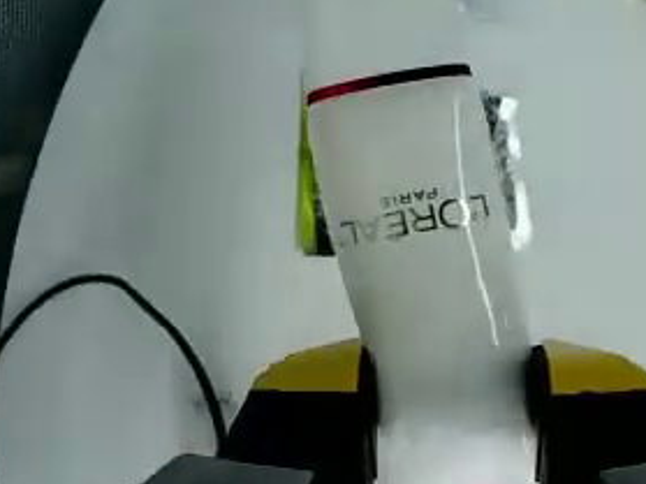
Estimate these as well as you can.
how much deeper in the frame is the spot at pixel (191, 1) than the spot at pixel (501, 332) -> Approximately 17.4 cm.
how much deeper in the frame is the spot at pixel (184, 374) than the spot at pixel (373, 193) -> Approximately 14.7 cm.
the depth at the spot at pixel (459, 156)? -> Approximately 10.4 cm.
Distance from camera to the spot at pixel (366, 59): does it exceed 7 cm? (Y/N) -> Y.
Tell me if the spot at pixel (424, 466) is beyond 5.2 cm from the camera. (Y/N) -> Y.
